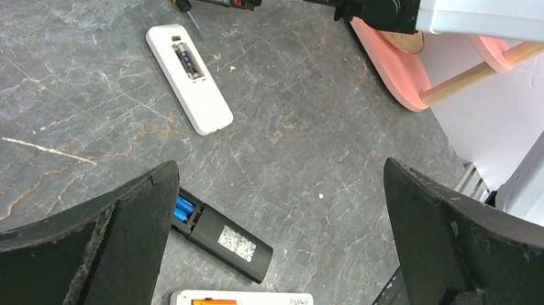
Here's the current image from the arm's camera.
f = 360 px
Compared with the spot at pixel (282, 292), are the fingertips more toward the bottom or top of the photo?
Top.
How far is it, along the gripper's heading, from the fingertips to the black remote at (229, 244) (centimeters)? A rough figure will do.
Approximately 5 cm.
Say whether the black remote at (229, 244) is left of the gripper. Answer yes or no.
Yes.
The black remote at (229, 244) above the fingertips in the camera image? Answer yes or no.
No.
